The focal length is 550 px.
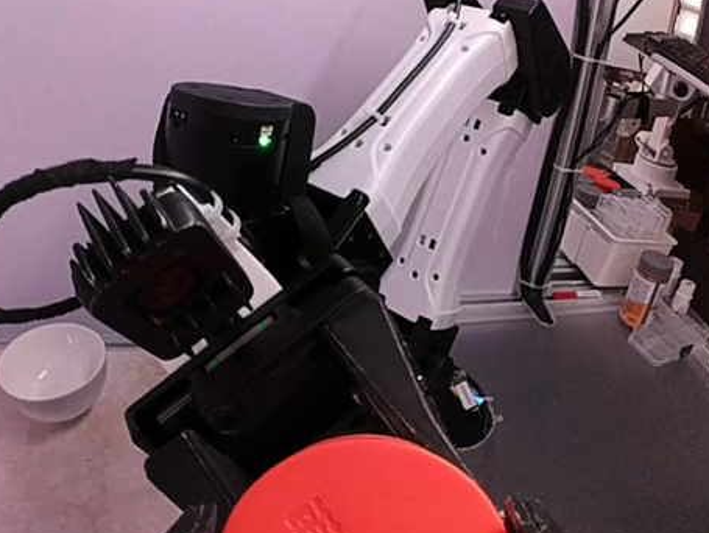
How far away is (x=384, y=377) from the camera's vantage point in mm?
161

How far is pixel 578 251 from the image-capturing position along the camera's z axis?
84.5cm

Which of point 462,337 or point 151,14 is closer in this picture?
point 151,14

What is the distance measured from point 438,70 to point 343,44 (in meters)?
0.252

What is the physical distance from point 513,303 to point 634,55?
0.382 metres

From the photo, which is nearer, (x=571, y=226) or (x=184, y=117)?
(x=184, y=117)

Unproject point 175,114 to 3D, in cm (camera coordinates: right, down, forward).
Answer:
(-7.4, -6.2, 21.4)

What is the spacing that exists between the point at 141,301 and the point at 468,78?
285 mm

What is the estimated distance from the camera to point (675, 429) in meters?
0.561

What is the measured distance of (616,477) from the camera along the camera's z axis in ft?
1.646

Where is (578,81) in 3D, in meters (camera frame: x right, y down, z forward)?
(0.272, -0.223, 0.605)

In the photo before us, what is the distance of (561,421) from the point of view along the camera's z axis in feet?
1.870

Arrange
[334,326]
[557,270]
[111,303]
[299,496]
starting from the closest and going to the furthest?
[299,496]
[111,303]
[334,326]
[557,270]

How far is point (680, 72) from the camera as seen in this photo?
51.3cm

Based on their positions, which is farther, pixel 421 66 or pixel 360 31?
pixel 360 31

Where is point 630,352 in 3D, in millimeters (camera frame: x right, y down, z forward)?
(376, 119, 681)

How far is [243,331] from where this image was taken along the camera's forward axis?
18.4cm

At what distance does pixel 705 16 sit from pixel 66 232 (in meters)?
4.319

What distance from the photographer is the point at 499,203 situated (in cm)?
70.0

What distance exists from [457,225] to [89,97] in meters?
0.411

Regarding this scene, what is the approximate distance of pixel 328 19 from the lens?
0.539m

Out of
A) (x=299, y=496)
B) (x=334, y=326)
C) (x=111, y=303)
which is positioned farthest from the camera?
(x=334, y=326)

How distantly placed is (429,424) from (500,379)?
50.5 cm
